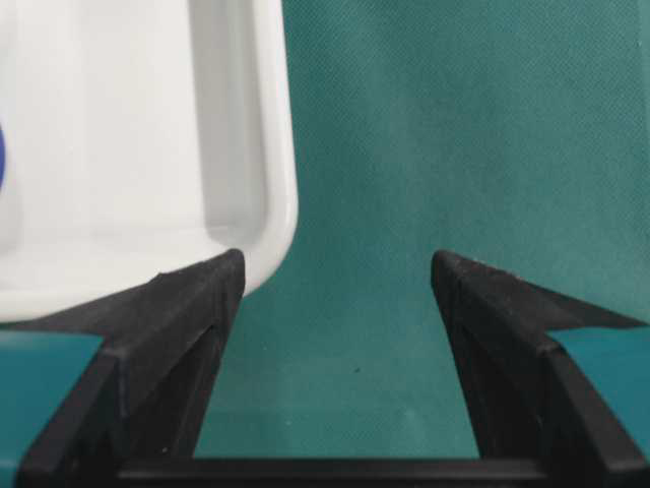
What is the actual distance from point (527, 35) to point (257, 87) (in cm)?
10.5

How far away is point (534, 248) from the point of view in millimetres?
234

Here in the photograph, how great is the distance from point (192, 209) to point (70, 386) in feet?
0.528

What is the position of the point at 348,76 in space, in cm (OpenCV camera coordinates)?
(1.3, -6.1, 24.3)

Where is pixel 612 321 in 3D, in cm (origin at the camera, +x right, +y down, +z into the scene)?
(4.9, 1.3, 10.5)

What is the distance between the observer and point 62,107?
252 millimetres

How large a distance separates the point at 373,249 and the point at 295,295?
0.034m

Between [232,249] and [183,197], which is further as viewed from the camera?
[183,197]

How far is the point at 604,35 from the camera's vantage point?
0.767 feet

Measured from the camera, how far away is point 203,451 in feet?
0.801

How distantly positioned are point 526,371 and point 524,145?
15.0cm

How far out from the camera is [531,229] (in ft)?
0.769

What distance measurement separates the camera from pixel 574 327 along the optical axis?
0.101m

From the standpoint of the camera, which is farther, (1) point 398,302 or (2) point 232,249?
(1) point 398,302

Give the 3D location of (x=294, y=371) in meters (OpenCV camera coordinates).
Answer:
(-0.007, 0.049, 0.241)

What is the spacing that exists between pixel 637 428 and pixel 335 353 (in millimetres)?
169

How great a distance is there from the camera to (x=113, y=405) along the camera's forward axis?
9.2 cm

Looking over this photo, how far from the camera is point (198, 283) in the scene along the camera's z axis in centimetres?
13.4

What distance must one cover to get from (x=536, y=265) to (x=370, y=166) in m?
0.070

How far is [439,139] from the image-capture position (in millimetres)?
239

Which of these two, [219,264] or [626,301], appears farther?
[626,301]
